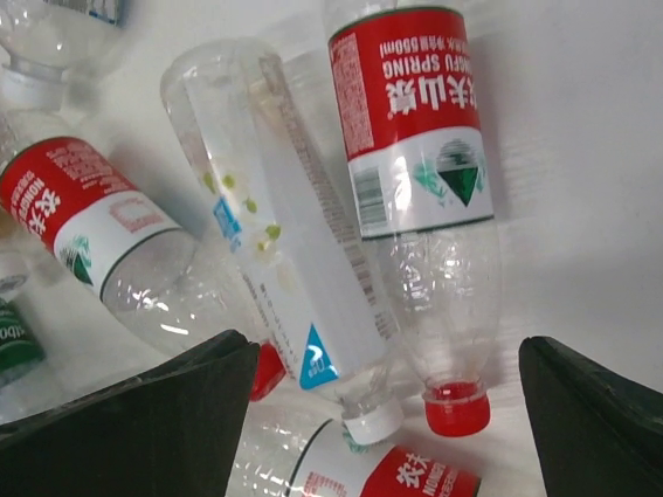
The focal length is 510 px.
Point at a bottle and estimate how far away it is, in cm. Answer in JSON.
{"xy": [399, 53], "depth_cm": 20.4}
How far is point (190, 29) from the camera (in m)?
0.300
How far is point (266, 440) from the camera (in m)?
0.279
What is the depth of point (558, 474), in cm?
11.5
